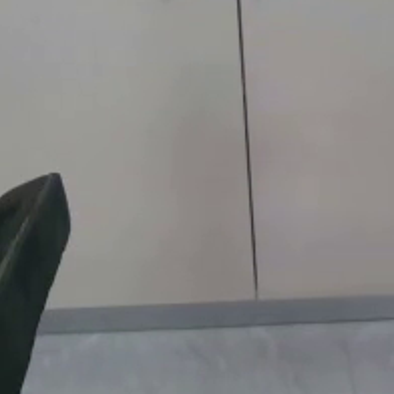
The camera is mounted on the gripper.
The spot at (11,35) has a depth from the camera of 65 cm.
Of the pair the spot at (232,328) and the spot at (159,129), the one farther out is the spot at (232,328).
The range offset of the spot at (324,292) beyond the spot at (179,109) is 17 cm.
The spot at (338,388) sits 89 cm from the camera.
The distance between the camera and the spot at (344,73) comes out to 66 cm.
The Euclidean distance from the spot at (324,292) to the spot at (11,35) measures 50 cm.
